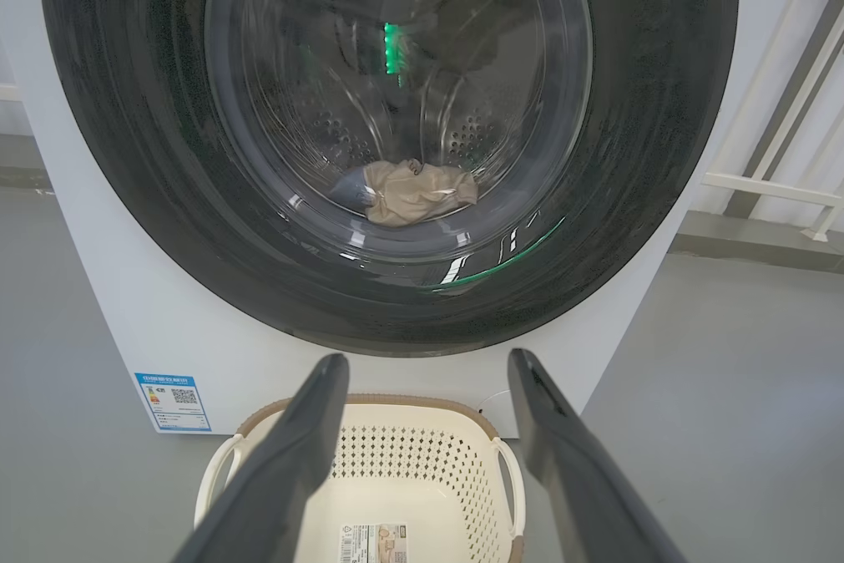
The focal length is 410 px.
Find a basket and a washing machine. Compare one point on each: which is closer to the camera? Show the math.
Basket: pixel (409, 499), depth ~ 52.7 cm
Washing machine: pixel (219, 109), depth ~ 33.1 cm
Depths: 33.1 < 52.7
Answer: washing machine
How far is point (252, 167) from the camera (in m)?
0.363
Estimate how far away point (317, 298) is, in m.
0.385
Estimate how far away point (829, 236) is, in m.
1.316
